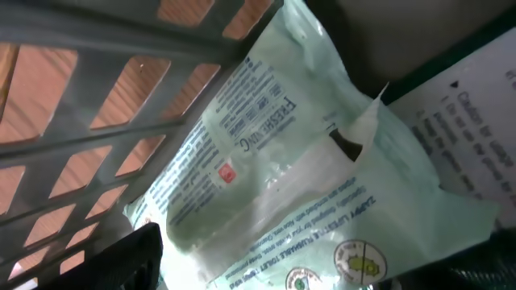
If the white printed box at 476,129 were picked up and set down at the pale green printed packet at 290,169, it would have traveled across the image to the left.
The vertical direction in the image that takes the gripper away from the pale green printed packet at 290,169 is down.
